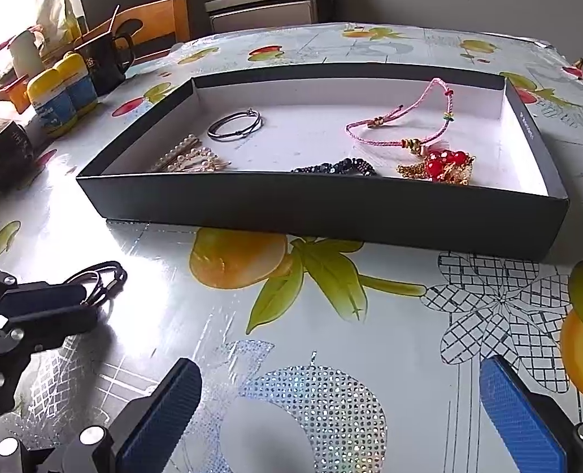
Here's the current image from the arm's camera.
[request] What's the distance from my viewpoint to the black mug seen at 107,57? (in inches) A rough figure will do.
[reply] 21 inches.
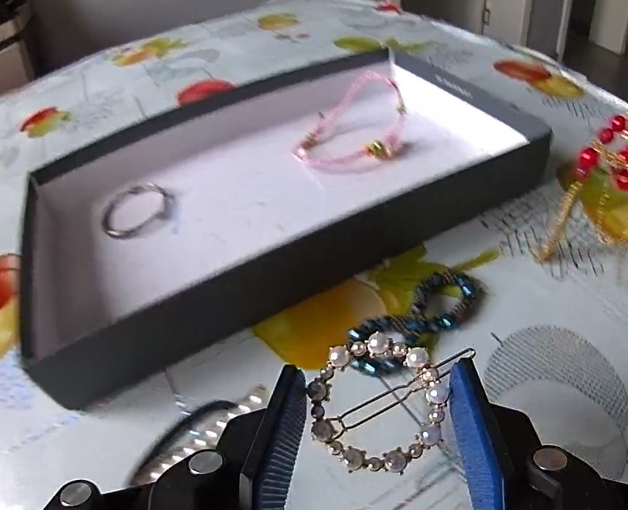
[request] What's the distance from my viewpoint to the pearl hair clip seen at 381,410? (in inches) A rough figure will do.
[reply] 7 inches.
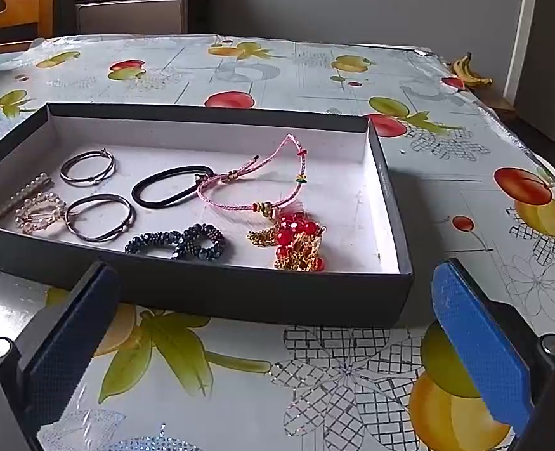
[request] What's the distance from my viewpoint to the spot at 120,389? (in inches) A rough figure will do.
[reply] 6 inches.
